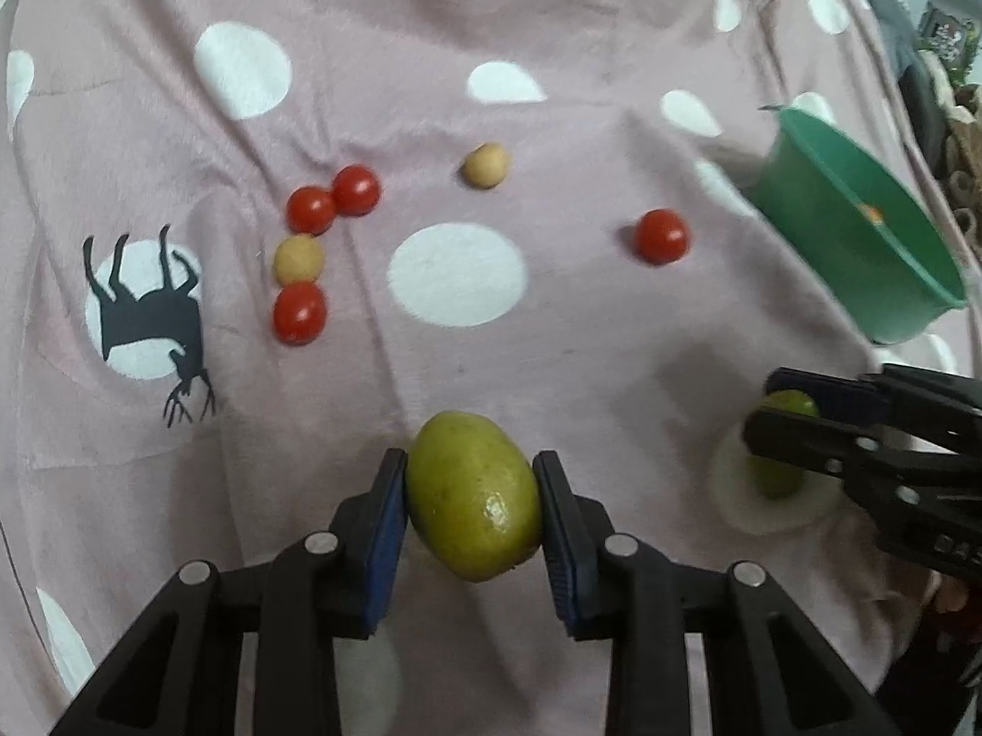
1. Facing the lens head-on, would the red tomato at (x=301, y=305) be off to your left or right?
right
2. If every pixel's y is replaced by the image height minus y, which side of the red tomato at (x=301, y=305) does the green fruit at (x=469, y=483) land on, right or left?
right
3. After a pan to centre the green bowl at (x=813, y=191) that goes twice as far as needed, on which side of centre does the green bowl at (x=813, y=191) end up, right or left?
left
